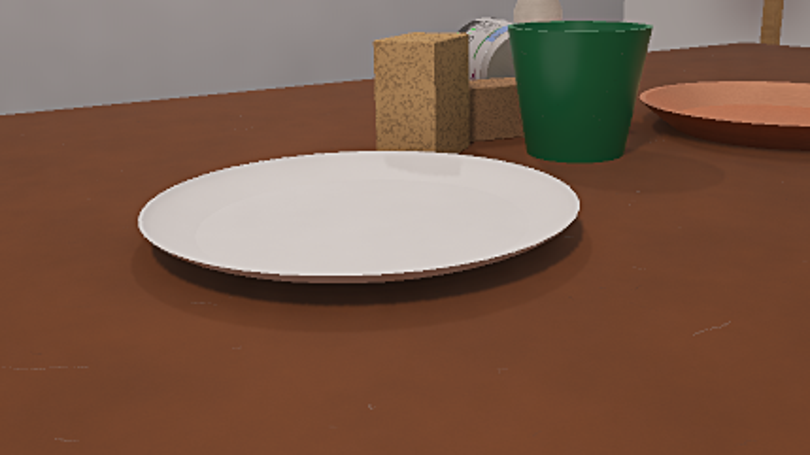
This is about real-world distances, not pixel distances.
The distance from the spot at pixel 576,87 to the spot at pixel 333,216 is 17.9 cm.
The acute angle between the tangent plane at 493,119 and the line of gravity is 0 deg.
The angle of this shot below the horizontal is 18 deg.
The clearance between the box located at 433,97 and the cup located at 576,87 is 2.6 cm.
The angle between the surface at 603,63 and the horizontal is 80 deg.
